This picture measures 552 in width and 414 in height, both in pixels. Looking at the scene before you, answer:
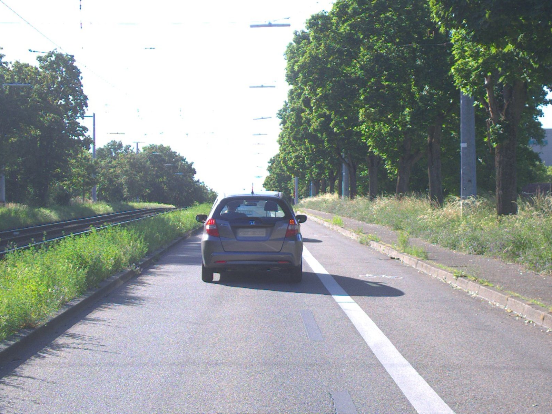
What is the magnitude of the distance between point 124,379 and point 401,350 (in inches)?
122

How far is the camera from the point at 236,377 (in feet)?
31.8

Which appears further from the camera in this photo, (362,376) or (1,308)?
(1,308)

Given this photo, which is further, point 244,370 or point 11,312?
point 11,312

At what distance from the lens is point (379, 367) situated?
10.3 m

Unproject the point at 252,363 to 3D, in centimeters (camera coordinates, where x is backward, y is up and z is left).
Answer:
(-1038, -137, 21)

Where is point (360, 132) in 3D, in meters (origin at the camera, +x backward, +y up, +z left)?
(-63.98, 3.99, -4.55)

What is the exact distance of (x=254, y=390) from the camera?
9041 mm

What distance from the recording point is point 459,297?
682 inches

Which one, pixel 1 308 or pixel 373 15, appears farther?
pixel 373 15

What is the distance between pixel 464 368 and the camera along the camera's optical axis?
10.3m

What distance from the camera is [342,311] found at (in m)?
14.9

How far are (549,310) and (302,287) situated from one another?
5117 millimetres

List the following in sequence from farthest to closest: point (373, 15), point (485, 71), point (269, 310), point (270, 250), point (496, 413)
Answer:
point (373, 15), point (485, 71), point (270, 250), point (269, 310), point (496, 413)

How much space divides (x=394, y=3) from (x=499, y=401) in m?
31.6

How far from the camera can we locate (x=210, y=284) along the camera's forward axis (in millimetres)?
18651

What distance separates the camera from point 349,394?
8917mm

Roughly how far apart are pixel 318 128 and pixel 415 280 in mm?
56105

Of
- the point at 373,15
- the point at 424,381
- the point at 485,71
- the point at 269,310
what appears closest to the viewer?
the point at 424,381

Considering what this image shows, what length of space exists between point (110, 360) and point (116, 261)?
688 centimetres

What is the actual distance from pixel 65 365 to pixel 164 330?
2527 mm

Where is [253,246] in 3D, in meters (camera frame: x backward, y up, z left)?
(-18.35, -0.61, 0.34)

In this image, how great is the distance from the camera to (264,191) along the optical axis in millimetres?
18919
